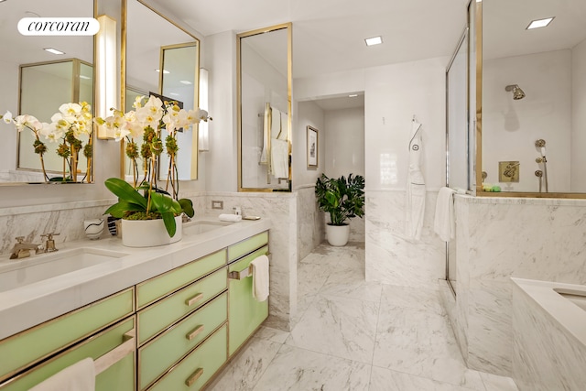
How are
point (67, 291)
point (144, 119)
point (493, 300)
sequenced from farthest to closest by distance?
point (493, 300) → point (144, 119) → point (67, 291)

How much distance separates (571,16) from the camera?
1583 millimetres

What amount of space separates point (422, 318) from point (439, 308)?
0.32 metres

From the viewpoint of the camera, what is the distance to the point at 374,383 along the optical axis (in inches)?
63.5

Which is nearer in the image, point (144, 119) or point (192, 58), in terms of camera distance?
point (144, 119)

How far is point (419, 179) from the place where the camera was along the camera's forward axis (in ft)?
9.65

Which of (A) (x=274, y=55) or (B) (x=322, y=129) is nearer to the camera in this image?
(A) (x=274, y=55)

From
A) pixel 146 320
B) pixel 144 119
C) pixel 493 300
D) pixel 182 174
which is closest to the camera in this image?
pixel 146 320

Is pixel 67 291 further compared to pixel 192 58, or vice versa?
pixel 192 58

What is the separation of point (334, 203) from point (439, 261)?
5.96ft

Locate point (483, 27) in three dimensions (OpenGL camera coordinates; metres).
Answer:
(1.26, 1.10, -1.78)

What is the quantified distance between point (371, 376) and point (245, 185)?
163cm

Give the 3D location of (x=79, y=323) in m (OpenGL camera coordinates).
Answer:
(-0.68, -0.41, -0.86)

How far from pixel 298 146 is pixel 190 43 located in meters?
2.08

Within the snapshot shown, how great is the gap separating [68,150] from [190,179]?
863 millimetres

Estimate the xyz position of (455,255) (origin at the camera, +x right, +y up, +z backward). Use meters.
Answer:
(1.40, -0.52, -2.34)

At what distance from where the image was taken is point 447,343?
2.00 m

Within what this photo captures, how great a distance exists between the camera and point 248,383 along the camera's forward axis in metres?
1.60

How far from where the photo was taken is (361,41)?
101 inches

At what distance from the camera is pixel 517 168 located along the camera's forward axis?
1740 millimetres

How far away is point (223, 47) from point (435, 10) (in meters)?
1.71

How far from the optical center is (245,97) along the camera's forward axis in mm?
2318

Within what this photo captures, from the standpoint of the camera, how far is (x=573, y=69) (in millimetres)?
1606
